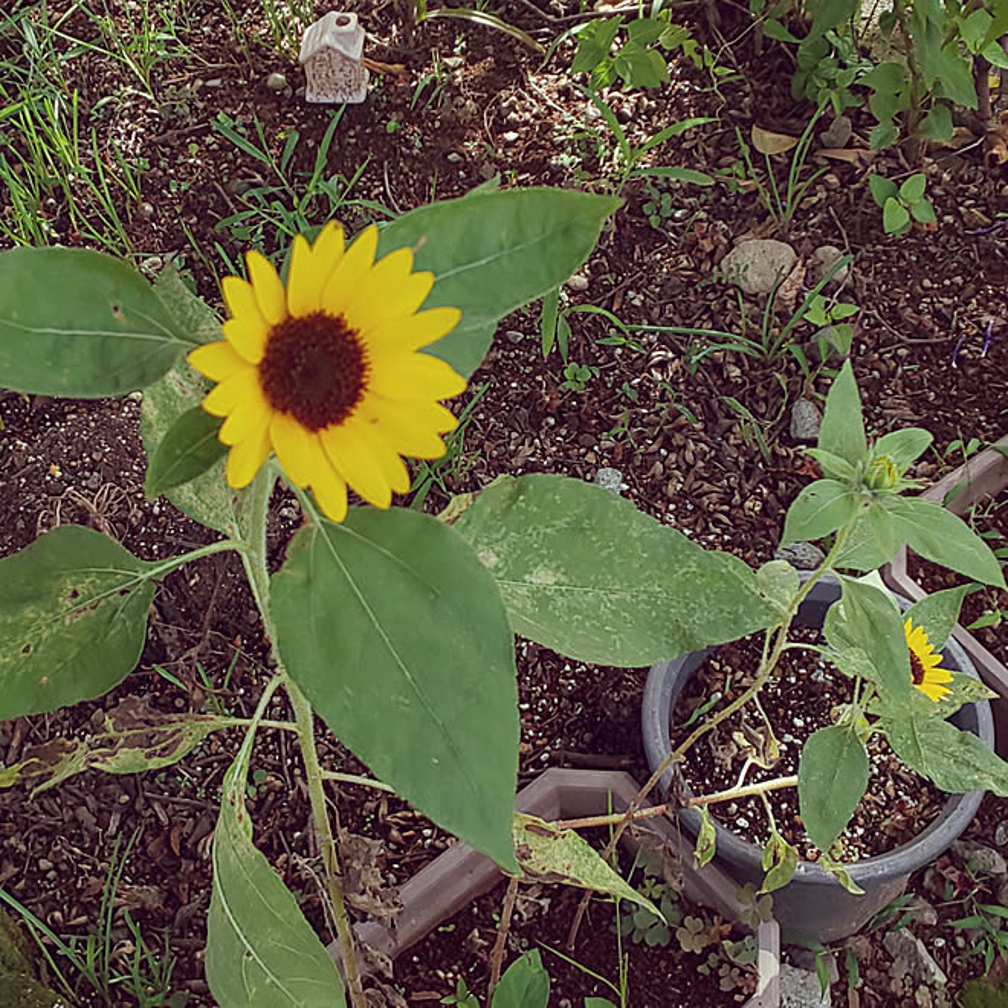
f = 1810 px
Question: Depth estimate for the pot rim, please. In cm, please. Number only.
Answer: 109.8

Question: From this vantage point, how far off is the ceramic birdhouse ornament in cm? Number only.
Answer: 144.8

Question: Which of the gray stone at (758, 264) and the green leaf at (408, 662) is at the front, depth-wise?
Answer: green leaf

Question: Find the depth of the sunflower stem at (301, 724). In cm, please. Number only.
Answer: 87.8

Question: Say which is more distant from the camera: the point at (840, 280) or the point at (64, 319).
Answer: point at (840, 280)

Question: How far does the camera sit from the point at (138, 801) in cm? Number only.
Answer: 119.8

